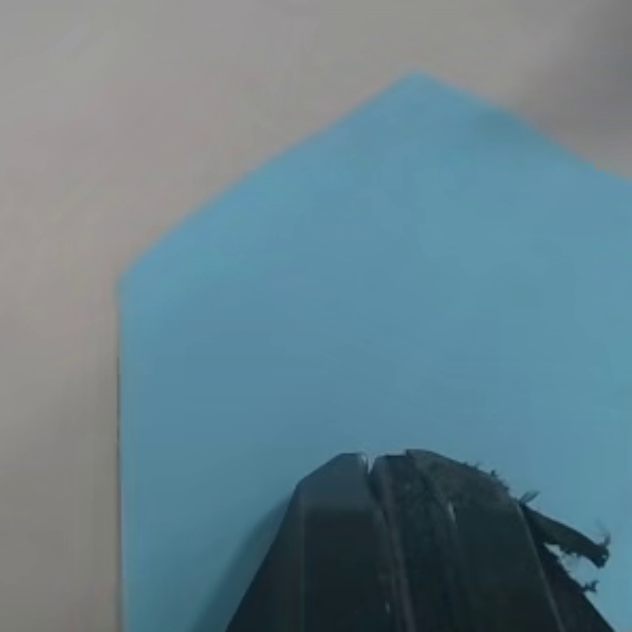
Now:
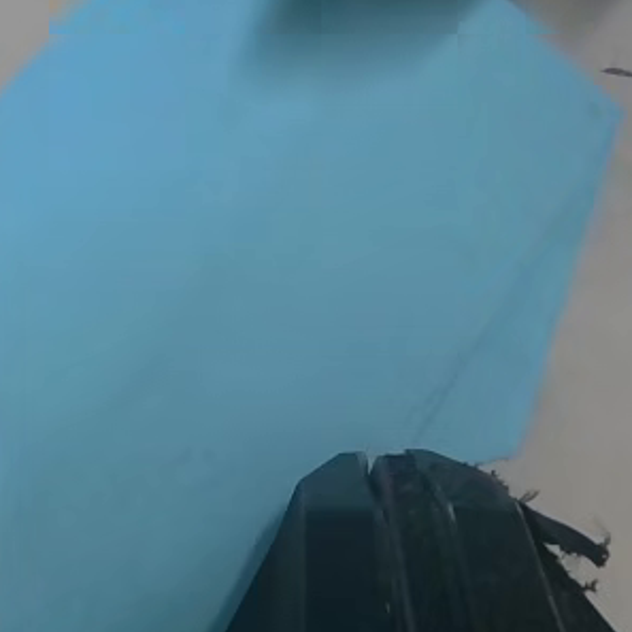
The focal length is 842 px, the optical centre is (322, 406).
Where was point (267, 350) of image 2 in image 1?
hidden
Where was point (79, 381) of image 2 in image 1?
[241, 491]
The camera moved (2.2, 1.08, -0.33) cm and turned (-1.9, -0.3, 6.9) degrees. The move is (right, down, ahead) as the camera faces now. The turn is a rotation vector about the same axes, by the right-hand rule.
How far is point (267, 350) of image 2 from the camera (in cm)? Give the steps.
In image 1: hidden, so can't triangulate
Depth by eye ≈ 10.6 cm
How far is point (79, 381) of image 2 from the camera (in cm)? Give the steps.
In image 1: (241, 491)
Lens distortion: small
With the camera's turn undone = (241, 491) rotated by (1.9, 0.3, -6.9) degrees = (255, 472)
Shift in x = 255 − 79 = 176 px
Pixels from centre = 255 − 322 = -67 px
Depth = (focal length × move right − pixels from centre × move ahead) ÷ shift = (842 × 2.2 − (-67) × (-0.33)) ÷ 176 = (1852.4 − 22.11) ÷ 176 = 1830.29 ÷ 176 = 10.4 cm
